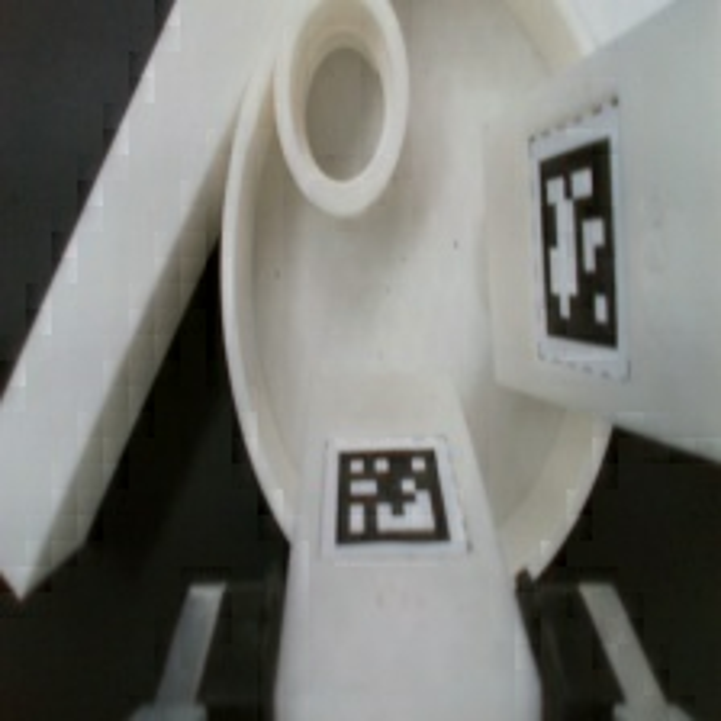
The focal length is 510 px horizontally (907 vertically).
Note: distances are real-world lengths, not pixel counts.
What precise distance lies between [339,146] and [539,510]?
78 millimetres

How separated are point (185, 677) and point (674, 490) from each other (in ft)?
0.49

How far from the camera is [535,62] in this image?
143mm

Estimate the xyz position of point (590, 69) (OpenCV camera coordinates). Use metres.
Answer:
(0.039, -0.028, 0.089)

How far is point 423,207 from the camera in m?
0.15

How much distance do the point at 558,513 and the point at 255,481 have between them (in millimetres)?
87

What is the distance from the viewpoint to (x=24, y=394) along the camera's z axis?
12.5 centimetres

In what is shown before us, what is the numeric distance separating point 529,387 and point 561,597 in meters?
0.04

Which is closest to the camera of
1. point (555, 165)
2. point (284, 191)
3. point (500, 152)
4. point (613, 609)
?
point (613, 609)

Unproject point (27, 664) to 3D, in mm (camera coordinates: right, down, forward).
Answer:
(-106, 55, 159)

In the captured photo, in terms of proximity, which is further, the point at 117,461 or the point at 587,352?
the point at 117,461

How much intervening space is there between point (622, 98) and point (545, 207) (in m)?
0.02

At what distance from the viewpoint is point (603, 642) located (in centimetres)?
7.4

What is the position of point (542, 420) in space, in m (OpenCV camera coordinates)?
(0.049, 0.010, 0.142)

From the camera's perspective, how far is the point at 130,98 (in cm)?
15.3

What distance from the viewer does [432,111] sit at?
0.477ft

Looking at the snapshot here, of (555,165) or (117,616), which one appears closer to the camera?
(555,165)

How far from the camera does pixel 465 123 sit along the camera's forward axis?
0.477 feet

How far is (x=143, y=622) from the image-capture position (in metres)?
0.16

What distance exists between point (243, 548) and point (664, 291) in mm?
123

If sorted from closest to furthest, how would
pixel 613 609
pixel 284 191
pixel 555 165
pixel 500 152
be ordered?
pixel 613 609
pixel 555 165
pixel 500 152
pixel 284 191

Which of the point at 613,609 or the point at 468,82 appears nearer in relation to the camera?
the point at 613,609

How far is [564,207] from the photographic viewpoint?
98 millimetres
